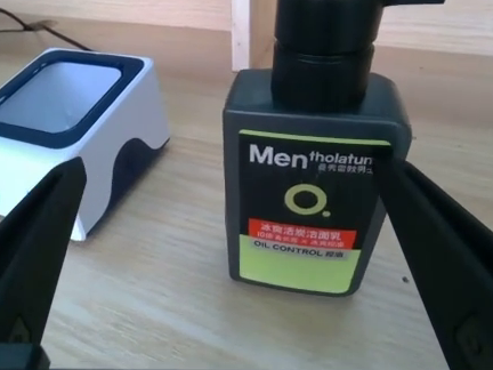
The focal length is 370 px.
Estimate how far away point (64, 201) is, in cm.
10.5
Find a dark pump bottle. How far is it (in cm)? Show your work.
Position in the image: (314, 110)
Edges: (226, 101), (408, 147)
Apparent size = √((408 − 226)² + (147 − 101)²) = 188 px
True size ≈ 6.2 cm
Distance = focal length × true size ÷ apparent size = 370 × 6.2 ÷ 188 = 12.2 cm
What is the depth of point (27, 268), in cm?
8.1
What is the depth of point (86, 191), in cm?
20.2
